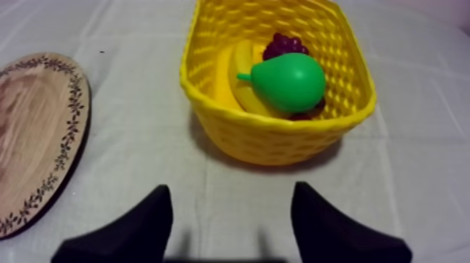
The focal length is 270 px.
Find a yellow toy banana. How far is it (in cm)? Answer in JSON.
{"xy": [232, 73], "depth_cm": 33.5}
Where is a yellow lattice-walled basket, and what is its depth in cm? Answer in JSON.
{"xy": [280, 143], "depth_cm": 23.0}
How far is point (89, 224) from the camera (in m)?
0.24
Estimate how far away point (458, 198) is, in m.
0.29
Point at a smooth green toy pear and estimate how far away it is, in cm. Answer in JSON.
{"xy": [290, 80], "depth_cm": 26.5}
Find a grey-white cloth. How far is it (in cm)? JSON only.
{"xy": [419, 174], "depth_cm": 30.5}
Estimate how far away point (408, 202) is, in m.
0.28
